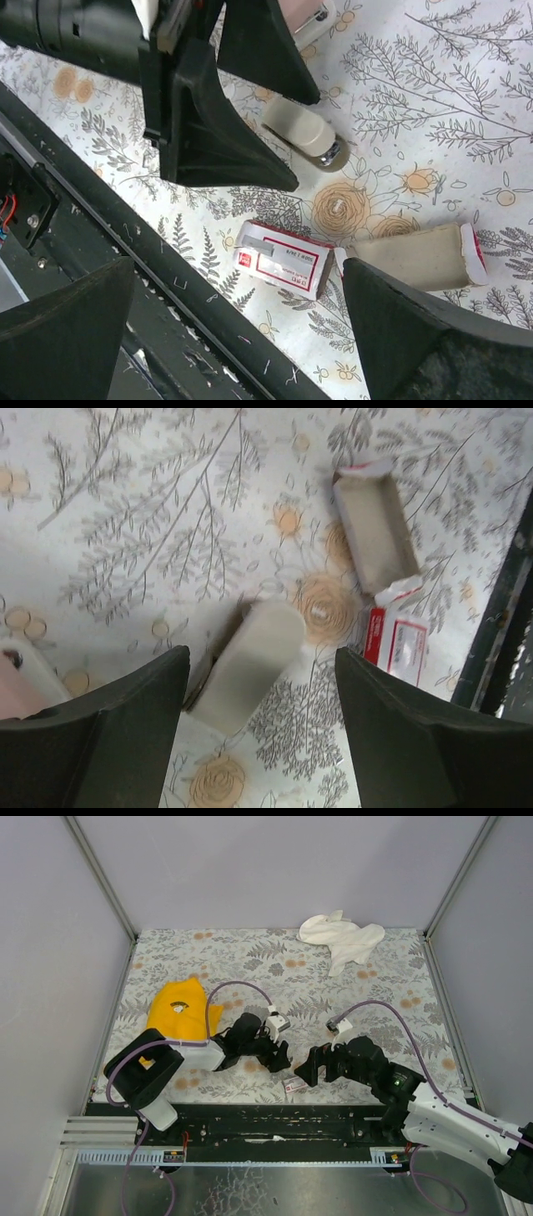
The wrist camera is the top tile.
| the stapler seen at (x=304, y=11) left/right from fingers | right 4.5 centimetres |
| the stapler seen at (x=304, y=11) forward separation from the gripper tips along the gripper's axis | 19.4 centimetres |
